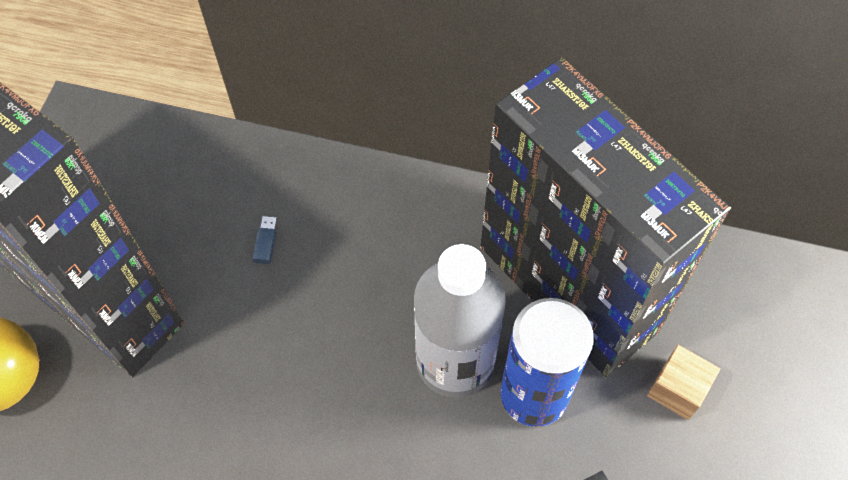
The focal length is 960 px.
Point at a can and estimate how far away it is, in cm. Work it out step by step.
Pixel: (545, 361)
Edges: (508, 353), (580, 371)
Size in pixels = √((580 - 508)² + (371 - 353)²) = 74 px
Real size ≈ 4.9 cm
Distance = focal length × real size / size in pixels = 960 × 4.9 / 74 = 63.6 cm
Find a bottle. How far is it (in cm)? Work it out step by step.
Pixel: (458, 322)
Edges: (415, 321), (502, 321)
Size in pixels = 502 - 415 = 87 px
Real size ≈ 5.9 cm
Distance = focal length × real size / size in pixels = 960 × 5.9 / 87 = 65.1 cm
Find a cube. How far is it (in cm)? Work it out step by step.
Pixel: (683, 382)
Edges: (669, 408), (698, 356)
Size in pixels = √((698 - 669)² + (408 - 356)²) = 60 px
Real size ≈ 4.5 cm
Distance = focal length × real size / size in pixels = 960 × 4.5 / 60 = 72.0 cm
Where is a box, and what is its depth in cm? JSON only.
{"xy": [593, 210], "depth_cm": 60.5}
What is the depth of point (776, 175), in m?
1.218
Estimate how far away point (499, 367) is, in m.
0.765
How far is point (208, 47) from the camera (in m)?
2.082
